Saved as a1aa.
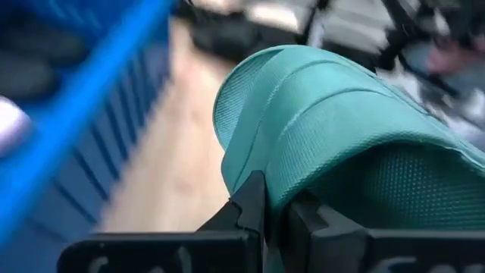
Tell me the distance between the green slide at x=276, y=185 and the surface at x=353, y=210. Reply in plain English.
roughly 0.064 metres
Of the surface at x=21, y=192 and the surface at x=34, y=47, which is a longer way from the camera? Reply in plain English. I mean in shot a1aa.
The surface at x=34, y=47, it's more distant.
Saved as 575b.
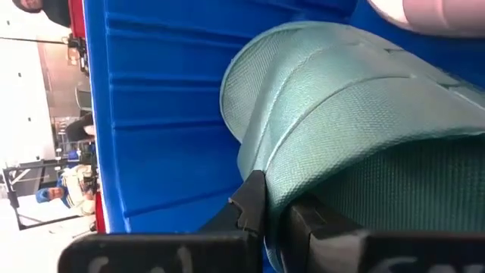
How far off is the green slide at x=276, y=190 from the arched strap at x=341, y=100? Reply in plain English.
I'd say 0.039 metres.
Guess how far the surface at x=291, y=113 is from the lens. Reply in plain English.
0.097 metres from the camera.
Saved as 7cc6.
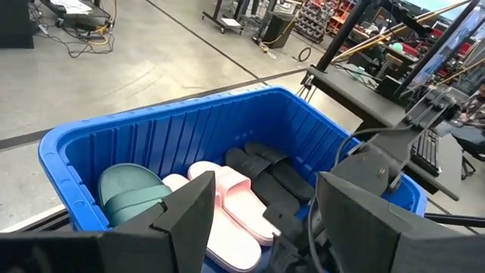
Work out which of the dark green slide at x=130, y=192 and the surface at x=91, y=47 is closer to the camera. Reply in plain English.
The dark green slide at x=130, y=192, it seems.
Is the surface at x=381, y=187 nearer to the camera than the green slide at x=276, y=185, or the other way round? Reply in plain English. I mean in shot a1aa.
The nearer one is the green slide at x=276, y=185.
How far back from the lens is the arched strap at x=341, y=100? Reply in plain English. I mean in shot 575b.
I'd estimate 0.086 metres.
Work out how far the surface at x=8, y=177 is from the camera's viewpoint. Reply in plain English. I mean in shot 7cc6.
1.195 metres.
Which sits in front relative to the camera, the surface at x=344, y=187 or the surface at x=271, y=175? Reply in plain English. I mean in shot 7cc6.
The surface at x=344, y=187 is closer.
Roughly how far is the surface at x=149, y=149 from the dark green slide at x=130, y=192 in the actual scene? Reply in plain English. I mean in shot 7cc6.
I get 0.101 metres.
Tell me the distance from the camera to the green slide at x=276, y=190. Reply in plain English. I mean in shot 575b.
The green slide at x=276, y=190 sits about 0.085 metres away.
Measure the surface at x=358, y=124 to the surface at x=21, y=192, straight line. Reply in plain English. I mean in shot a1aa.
Around 0.196 metres, point to point.
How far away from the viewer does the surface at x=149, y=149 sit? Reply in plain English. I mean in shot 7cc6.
It's roughly 0.422 metres from the lens.
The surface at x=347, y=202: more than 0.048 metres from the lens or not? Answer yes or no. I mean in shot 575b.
yes
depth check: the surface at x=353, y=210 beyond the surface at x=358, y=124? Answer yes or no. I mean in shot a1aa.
yes
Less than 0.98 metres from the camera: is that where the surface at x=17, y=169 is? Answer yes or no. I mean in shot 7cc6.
no
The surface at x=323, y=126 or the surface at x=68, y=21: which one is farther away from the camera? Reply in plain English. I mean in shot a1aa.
The surface at x=68, y=21 sits farther back.
